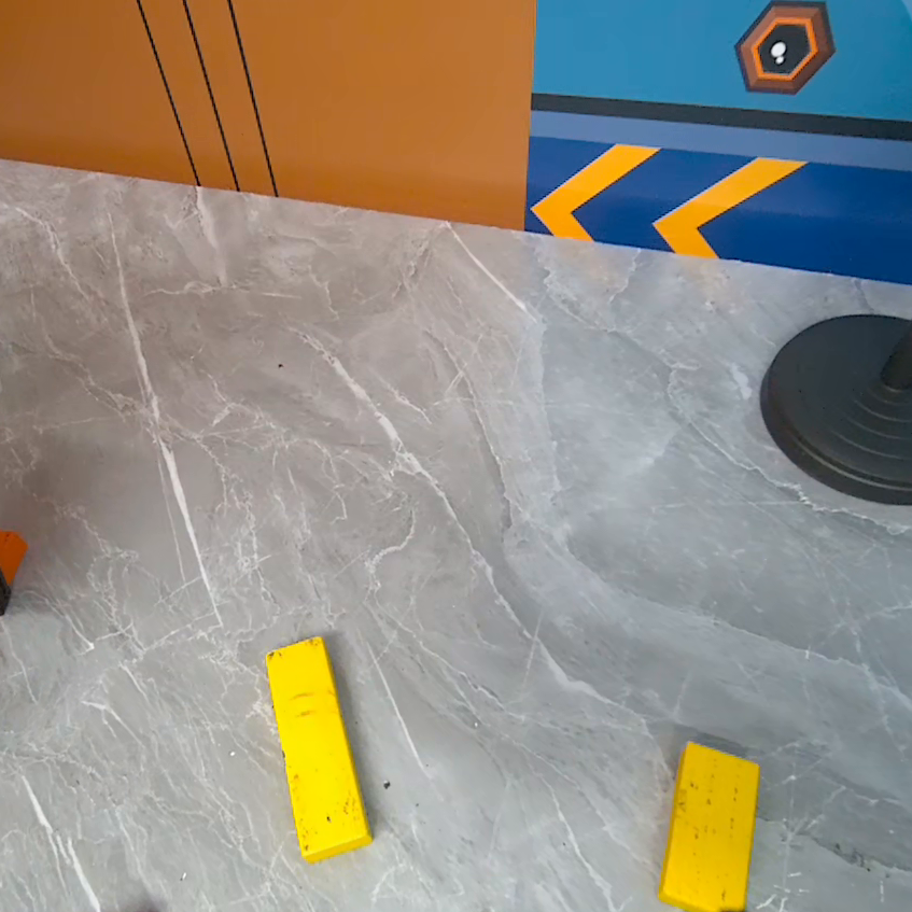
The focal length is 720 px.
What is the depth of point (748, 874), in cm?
29.1
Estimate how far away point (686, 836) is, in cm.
28.8
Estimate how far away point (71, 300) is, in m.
0.529
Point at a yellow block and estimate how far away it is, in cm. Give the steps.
Location: (304, 683)
Edges: (289, 646), (338, 853)
Span in the image = sqrt((338 - 289)^2 + (853 - 646)^2) = 213 px
Actual span ≈ 9.1 cm
Distance from the camera = focal length * actual span / span in the image = 720 * 9.1 / 213 = 30.8 cm
